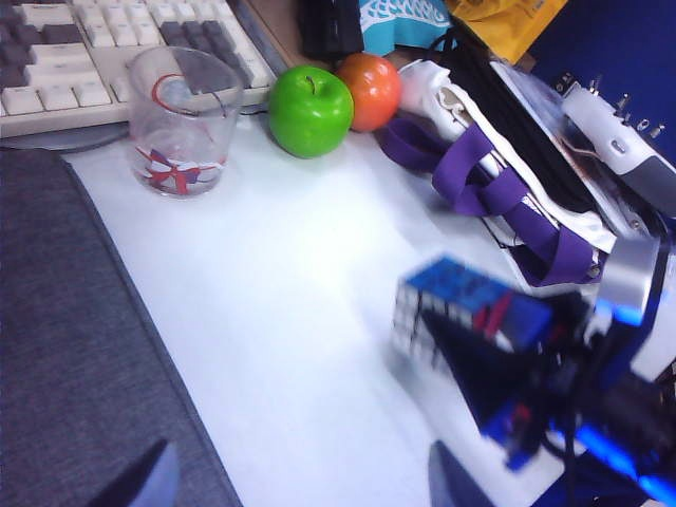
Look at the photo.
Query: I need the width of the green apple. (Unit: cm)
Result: roughly 7.8 cm
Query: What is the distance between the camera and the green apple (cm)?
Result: roughly 42.7 cm
